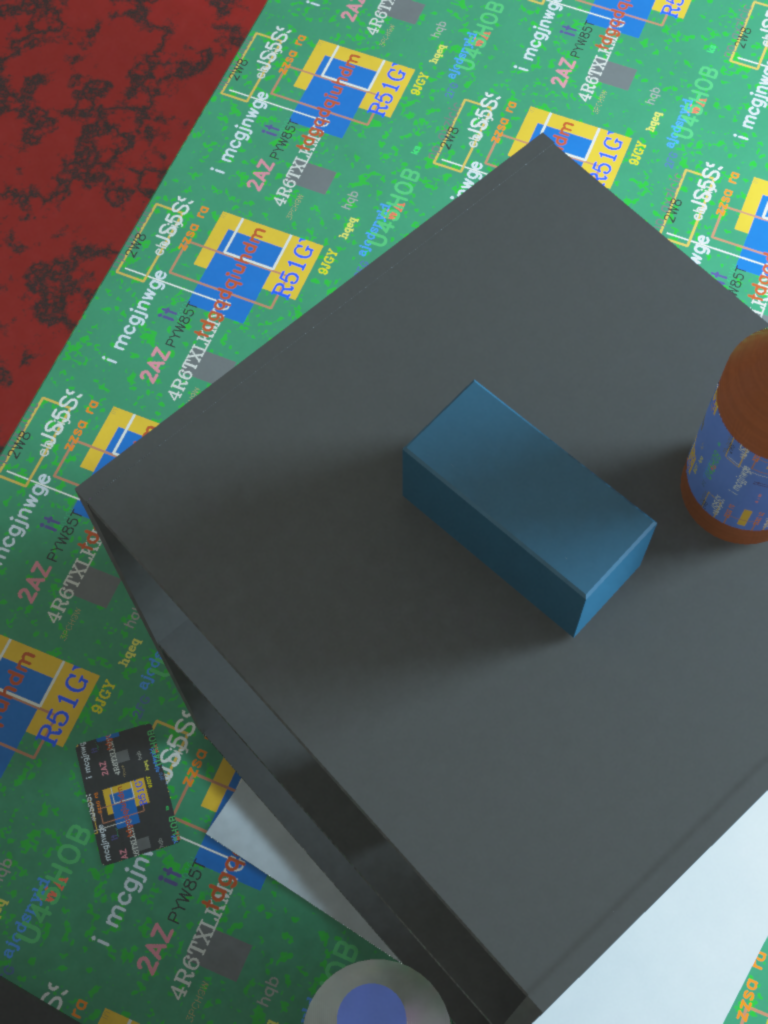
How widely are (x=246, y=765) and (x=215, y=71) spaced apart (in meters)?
1.389

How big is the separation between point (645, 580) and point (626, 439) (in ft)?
0.218

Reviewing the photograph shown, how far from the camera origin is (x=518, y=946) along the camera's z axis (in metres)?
0.530

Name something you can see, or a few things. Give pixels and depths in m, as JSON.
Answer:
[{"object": "block", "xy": [525, 507], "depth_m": 0.552}]

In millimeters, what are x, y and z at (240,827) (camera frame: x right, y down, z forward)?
(-96, 211, 937)

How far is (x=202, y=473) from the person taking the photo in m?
0.613

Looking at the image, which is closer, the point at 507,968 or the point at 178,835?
the point at 507,968

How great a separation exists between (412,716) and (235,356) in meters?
0.573

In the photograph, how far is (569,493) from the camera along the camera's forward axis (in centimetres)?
55.4

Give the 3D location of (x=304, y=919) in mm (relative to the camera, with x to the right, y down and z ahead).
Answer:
(-52, 266, 913)

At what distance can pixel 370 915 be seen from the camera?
904mm

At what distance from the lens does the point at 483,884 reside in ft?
1.769

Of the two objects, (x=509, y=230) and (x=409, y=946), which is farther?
(x=409, y=946)

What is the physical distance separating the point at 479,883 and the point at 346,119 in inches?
31.46

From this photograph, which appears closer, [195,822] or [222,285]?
[195,822]

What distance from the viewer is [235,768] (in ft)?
3.099

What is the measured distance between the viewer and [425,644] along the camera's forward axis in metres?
0.579

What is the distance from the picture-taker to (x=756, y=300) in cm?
110.1
